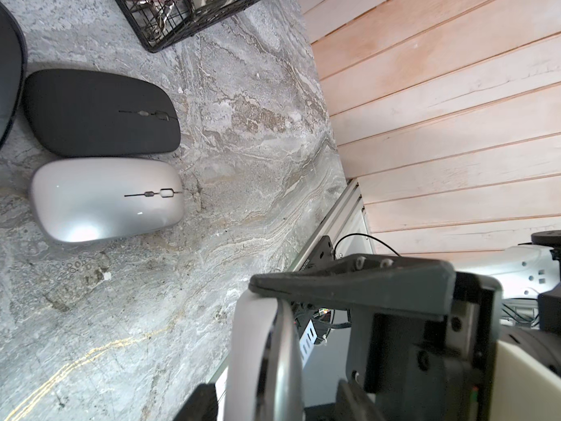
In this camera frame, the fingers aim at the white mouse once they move up.
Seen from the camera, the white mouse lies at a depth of 20 centimetres.
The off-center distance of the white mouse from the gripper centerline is 13 centimetres left.
